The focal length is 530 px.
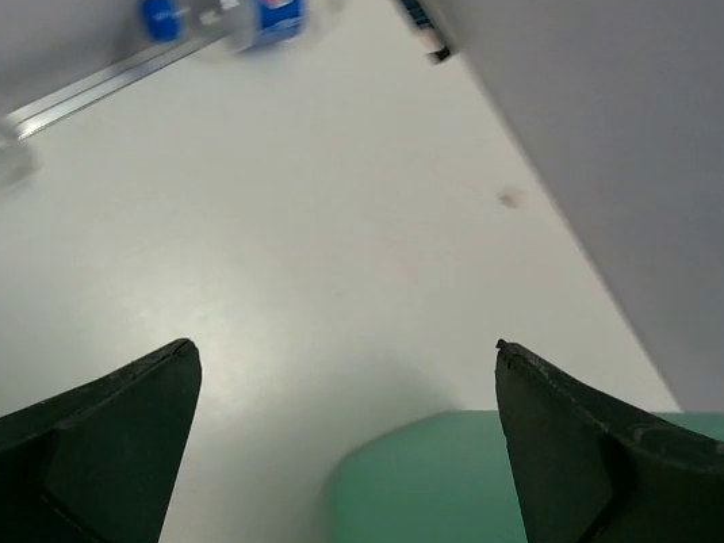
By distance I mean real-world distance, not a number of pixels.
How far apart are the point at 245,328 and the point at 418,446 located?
0.154 meters

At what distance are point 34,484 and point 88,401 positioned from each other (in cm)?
2.3

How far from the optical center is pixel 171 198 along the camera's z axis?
15.37 inches

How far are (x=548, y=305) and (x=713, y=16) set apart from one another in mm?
284

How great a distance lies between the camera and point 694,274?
52.6 cm

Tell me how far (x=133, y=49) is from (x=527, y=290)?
41.4 cm

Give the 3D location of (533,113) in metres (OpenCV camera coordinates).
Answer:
(0.174, -0.160, 0.541)

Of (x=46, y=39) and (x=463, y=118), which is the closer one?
(x=46, y=39)

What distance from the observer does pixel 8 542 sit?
0.070 metres

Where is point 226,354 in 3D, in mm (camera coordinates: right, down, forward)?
(-99, 61, 389)

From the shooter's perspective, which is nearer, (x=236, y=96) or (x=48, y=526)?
(x=48, y=526)

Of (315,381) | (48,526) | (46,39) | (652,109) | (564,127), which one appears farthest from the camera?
(564,127)

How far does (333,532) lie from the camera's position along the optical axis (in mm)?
389

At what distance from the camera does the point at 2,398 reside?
12.57 inches

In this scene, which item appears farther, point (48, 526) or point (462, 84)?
point (462, 84)

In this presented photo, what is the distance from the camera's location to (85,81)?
15.09 inches

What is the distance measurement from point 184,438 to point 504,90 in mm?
508

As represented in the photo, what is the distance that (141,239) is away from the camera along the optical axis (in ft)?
1.232

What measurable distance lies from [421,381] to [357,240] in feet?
0.446

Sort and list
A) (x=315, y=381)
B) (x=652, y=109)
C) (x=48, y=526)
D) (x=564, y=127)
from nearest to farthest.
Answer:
1. (x=48, y=526)
2. (x=315, y=381)
3. (x=652, y=109)
4. (x=564, y=127)

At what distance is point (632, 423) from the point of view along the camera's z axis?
0.086 metres

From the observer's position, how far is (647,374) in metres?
0.619

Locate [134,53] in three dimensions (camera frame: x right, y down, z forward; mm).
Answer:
(-169, -162, 400)
